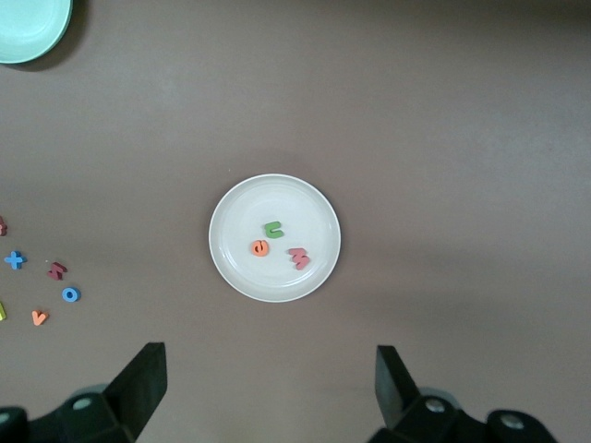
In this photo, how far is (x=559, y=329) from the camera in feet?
1.86

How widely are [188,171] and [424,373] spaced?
1.651ft

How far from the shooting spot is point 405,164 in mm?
536

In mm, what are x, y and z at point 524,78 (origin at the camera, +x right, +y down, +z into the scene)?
(325, -207, 509)

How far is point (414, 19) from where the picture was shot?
50.2cm

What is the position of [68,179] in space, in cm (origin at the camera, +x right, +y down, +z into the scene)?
(-36.3, -6.9, 56.2)

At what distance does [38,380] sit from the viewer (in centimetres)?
62.5

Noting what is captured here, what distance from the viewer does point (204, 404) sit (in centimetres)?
61.9

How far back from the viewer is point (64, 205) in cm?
56.9

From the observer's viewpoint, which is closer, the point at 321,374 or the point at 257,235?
the point at 257,235

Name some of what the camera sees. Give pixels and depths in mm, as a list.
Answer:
- beige plate [268,277]: 567 mm

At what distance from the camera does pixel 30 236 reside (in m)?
0.58

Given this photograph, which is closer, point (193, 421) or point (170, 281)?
point (170, 281)

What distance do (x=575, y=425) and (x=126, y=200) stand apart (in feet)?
2.70

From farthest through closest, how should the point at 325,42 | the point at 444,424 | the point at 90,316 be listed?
the point at 90,316, the point at 325,42, the point at 444,424

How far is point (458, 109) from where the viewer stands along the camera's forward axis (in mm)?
519

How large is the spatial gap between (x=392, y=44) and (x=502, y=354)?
0.52 metres

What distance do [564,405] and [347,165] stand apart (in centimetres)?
53.7
